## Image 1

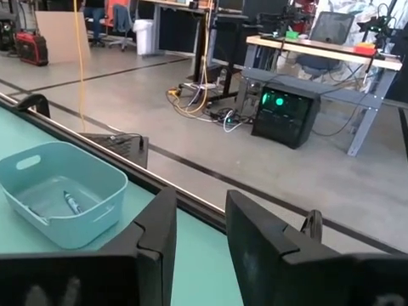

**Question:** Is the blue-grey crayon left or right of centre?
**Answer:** left

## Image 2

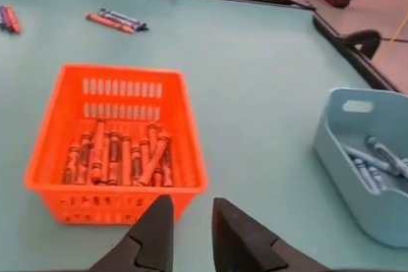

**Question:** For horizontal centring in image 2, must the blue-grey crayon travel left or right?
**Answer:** left

